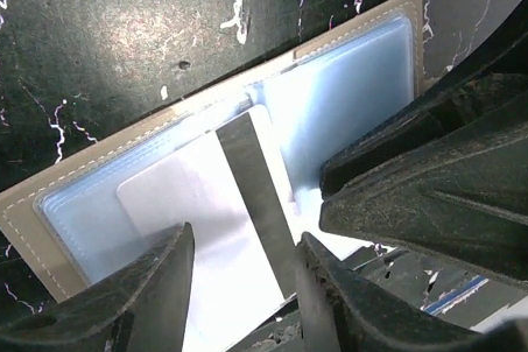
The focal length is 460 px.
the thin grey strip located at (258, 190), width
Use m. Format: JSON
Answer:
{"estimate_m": 0.012}
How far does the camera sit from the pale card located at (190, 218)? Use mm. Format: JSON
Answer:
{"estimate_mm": 151}
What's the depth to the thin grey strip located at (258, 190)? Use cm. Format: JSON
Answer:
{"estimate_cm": 16.0}
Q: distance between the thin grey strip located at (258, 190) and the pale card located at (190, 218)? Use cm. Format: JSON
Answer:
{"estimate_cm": 2.6}
